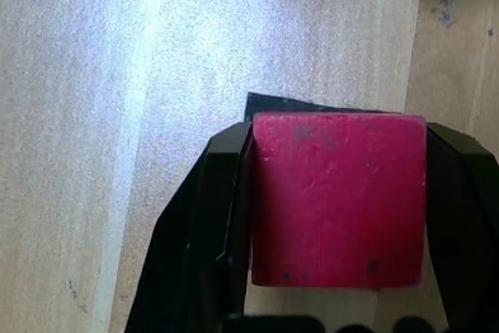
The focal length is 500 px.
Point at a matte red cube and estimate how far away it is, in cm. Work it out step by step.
Position in the image: (338, 203)
Edges: (339, 112), (339, 287)
Span in pixels = 287 − 112 = 175 px
True span ≈ 4.1 cm
Distance = focal length × true span ÷ span in pixels = 500 × 4.1 ÷ 175 = 11.7 cm
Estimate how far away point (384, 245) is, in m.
0.117
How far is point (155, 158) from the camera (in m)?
0.155
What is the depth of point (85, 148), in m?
0.155
